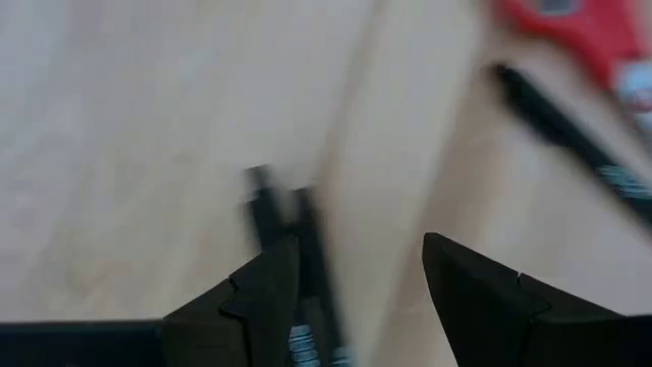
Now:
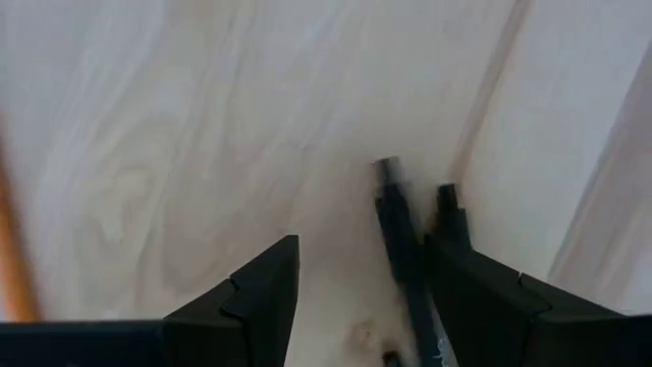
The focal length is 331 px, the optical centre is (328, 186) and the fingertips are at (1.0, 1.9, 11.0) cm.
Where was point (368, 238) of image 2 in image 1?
[243, 235]
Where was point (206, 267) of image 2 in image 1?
[105, 265]
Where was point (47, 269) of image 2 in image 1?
out of view
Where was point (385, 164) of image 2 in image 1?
[258, 172]
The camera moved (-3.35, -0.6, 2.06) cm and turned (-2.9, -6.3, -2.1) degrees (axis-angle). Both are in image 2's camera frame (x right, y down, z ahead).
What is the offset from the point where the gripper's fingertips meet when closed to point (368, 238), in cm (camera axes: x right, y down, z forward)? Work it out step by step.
In image 1: (243, 235)
Lens distortion: small
Without the rotation = (243, 235) rotated by (2.9, 6.3, 2.1) degrees = (280, 215)
Disparity in x = 280 - 368 = -88 px
Pixels from centre = 280 - 328 = -48 px
Depth = (focal length * move right - pixels from centre * move ahead) / disparity = (331 * (-3.35) - (-48) * 2.06) / (-88) = (-1108.85 - (-98.88)) / (-88) = -1009.97 / (-88) = 11.5 cm
Right of the camera = (x - centre x) * depth / focal length = (368 - 328) * 11.5 / 331 = 1.4 cm
Down from the camera = (y - centre y) * depth / focal length = (238 - 186) * 11.5 / 331 = 1.8 cm
From the fingertips = (right, down, depth) - fingertips = (1.4, 1.8, 11.5) - (1.0, 1.9, 11.0) = (0.4, -0.1, 0.5) cm
Between the fingers? maybe
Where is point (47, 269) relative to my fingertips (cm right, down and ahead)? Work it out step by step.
In image 1: out of view, so can't triangulate
Depth by eye ≈ 12.1 cm
Right of the camera = (x - centre x) * depth / focal length = (47 - 328) * 12.1 / 331 = -10.3 cm
Down from the camera = (y - centre y) * depth / focal length = (269 - 186) * 12.1 / 331 = 3.0 cm
From the fingertips = (right, down, depth) - fingertips = (-10.3, 3.0, 12.1) - (1.0, 1.9, 11.0) = (-11.3, 1.1, 1.1) cm
Between the fingers? no
